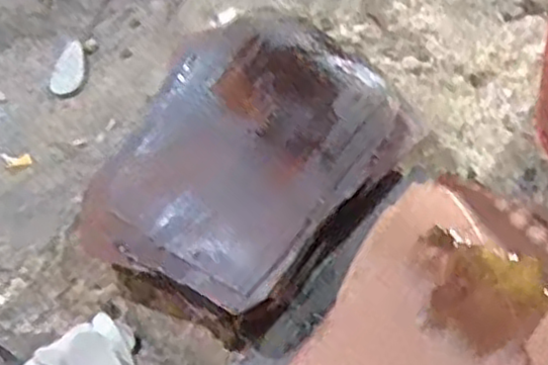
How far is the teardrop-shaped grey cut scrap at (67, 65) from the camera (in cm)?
79.3
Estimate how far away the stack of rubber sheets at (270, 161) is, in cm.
67.7
